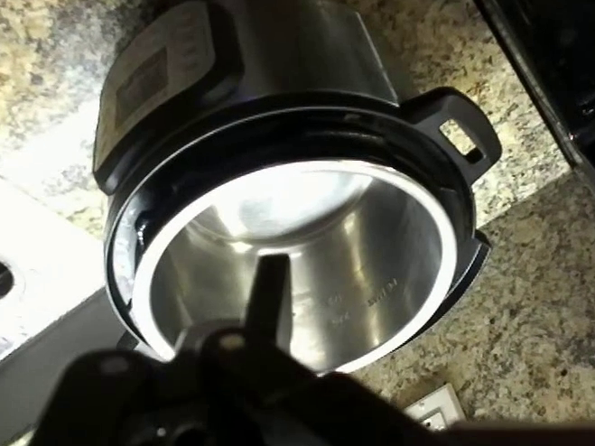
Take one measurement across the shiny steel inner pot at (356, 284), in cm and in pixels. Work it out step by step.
Physical span ≈ 22.8 cm
Opposite edges: (93, 160), (473, 194)
Apparent span = √((473 − 93)² + (194 − 160)²) = 382 px
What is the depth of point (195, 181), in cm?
34.9
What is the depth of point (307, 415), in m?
0.09
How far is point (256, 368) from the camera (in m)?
0.11
